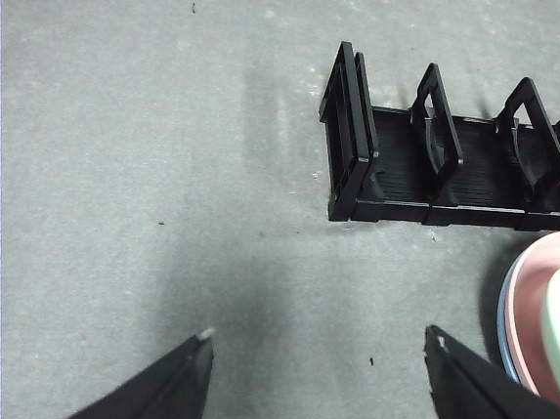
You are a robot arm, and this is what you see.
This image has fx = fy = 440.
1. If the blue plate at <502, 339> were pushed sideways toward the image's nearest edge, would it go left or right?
right
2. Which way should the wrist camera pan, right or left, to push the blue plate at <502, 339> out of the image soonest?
left
